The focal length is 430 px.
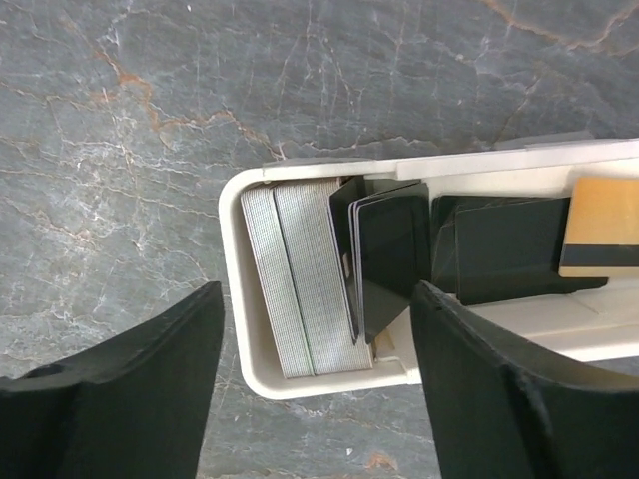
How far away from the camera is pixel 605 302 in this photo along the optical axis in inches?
9.10

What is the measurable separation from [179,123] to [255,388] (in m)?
0.134

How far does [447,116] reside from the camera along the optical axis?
8.87 inches

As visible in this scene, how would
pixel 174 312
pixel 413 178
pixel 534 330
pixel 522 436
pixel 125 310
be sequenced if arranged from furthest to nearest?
pixel 125 310 > pixel 534 330 > pixel 413 178 > pixel 174 312 > pixel 522 436

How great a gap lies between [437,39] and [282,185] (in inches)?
4.61

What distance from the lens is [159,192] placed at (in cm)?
22.4

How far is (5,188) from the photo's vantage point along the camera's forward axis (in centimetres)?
21.8

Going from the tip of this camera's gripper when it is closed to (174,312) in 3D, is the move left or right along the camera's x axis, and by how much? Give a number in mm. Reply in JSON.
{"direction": "left", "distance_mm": 37}

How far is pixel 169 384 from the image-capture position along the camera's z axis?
0.096 meters

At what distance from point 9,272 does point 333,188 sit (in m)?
0.182

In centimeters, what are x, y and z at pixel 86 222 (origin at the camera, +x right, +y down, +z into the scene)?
(-12.1, -0.9, 22.4)

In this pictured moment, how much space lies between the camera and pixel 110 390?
7.0 cm

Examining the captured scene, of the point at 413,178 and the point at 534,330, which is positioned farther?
the point at 534,330

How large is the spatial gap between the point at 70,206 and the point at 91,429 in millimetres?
190

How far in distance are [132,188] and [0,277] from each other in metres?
0.087

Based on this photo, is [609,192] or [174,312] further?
[609,192]

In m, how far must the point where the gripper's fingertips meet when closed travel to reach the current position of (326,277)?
0.032

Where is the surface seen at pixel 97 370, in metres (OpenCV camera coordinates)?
(-0.038, 0.023, 0.074)

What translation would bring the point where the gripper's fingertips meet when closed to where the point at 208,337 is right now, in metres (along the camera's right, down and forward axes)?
(-0.032, 0.012, -0.023)

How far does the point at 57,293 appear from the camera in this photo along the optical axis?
0.759 feet

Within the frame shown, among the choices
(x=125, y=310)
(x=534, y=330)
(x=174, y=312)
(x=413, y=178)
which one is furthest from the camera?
(x=125, y=310)

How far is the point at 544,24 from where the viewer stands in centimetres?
21.9

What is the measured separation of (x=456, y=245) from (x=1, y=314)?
24.9 centimetres

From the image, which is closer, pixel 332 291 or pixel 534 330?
pixel 332 291

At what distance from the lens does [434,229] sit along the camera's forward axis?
9.07 inches

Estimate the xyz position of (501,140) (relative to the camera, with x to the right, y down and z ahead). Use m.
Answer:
(0.098, -0.053, 0.230)

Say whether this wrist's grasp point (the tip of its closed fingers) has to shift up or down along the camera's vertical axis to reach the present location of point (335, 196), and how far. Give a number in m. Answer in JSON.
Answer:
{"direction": "up", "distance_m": 0.034}
